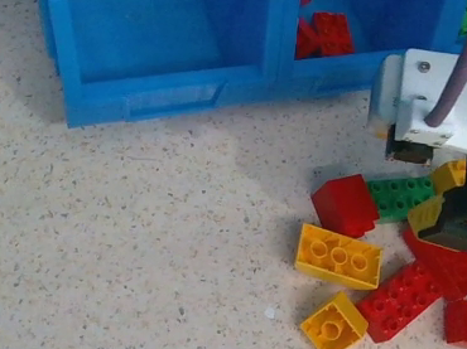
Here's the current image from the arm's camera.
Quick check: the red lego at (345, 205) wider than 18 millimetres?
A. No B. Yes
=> B. Yes
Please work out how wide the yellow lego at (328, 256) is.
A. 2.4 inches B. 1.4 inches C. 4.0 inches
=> B. 1.4 inches
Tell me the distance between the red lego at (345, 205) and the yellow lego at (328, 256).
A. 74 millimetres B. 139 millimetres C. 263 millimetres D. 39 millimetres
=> D. 39 millimetres
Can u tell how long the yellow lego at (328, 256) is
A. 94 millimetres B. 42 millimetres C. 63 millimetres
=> C. 63 millimetres
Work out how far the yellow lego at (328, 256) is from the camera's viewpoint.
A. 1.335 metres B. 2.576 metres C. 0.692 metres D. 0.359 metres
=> D. 0.359 metres
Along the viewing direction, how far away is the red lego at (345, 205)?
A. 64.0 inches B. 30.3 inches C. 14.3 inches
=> C. 14.3 inches
